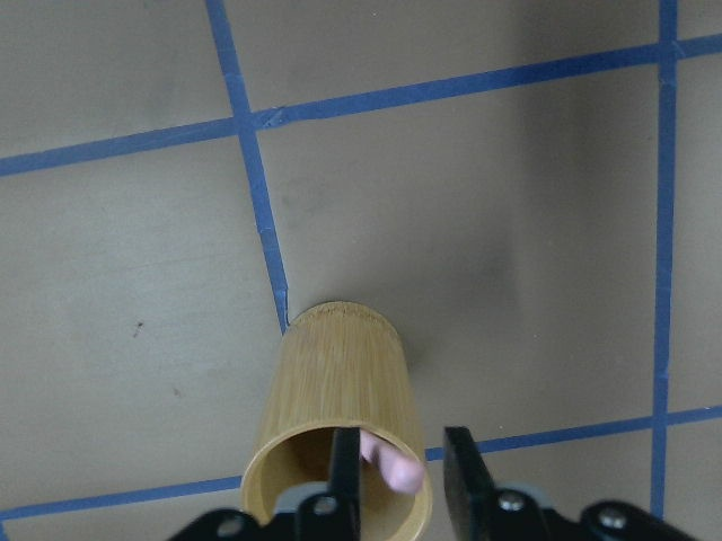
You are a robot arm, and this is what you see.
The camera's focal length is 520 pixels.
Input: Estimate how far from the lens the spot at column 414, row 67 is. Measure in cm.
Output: 28.5 centimeters or so.
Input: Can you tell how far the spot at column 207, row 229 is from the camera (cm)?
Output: Somewhere near 31.3 centimeters.
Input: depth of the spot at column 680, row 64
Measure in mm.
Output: I'd estimate 287 millimeters.
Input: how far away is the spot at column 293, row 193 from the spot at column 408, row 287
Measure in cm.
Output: I get 9.2 centimeters.
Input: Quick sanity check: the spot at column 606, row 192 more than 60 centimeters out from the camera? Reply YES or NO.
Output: NO
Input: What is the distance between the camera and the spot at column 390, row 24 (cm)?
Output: 27.8 centimeters or so.
